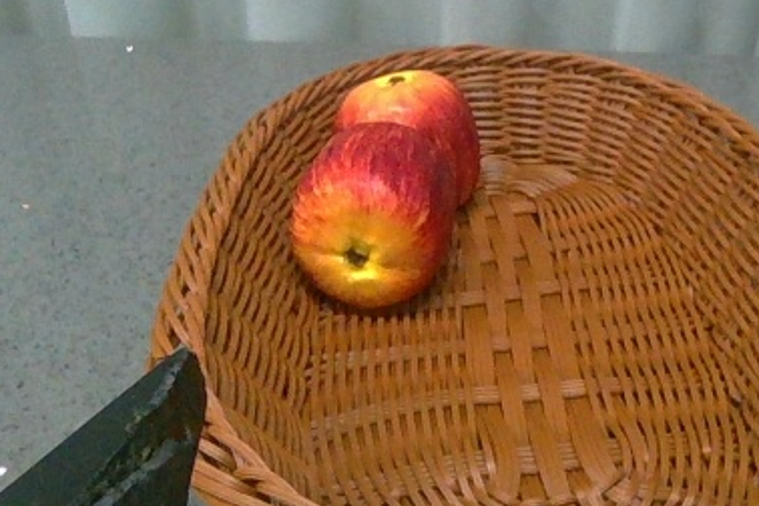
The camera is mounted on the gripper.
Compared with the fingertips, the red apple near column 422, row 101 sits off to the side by 23mm left.
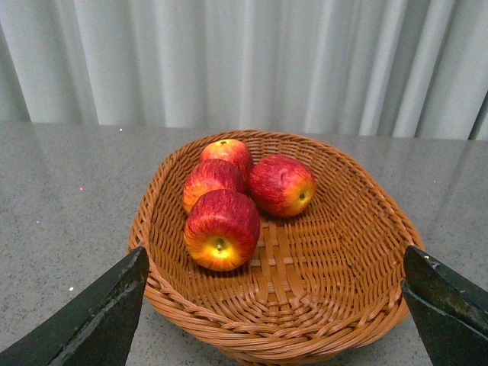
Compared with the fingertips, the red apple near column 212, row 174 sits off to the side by 40mm left.
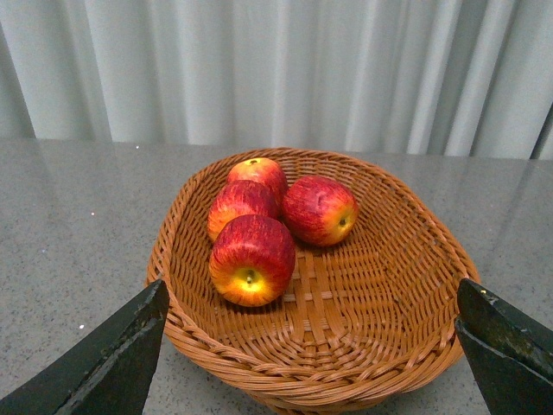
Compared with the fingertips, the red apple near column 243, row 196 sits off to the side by 38mm left.
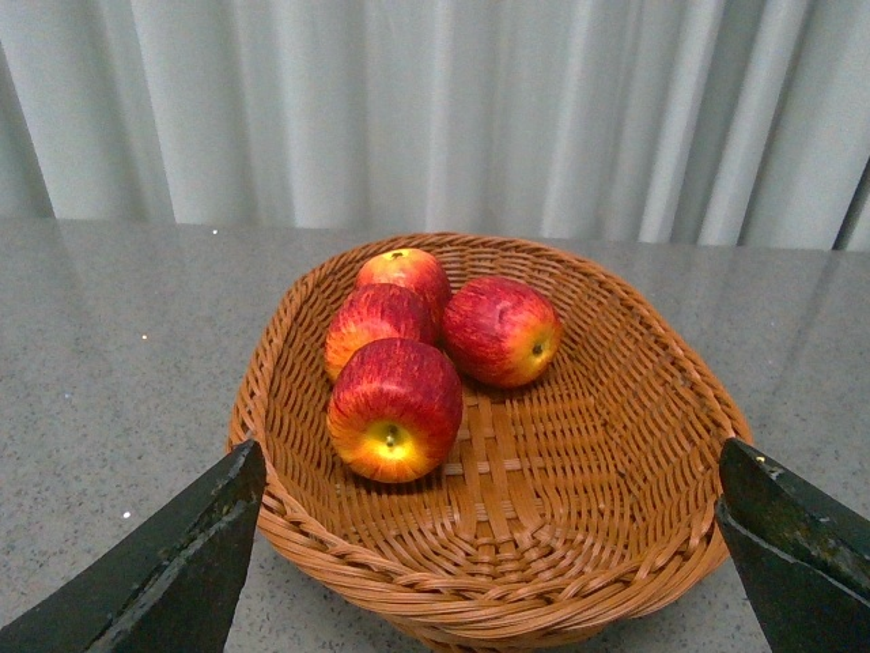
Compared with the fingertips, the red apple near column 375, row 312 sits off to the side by 42mm left.
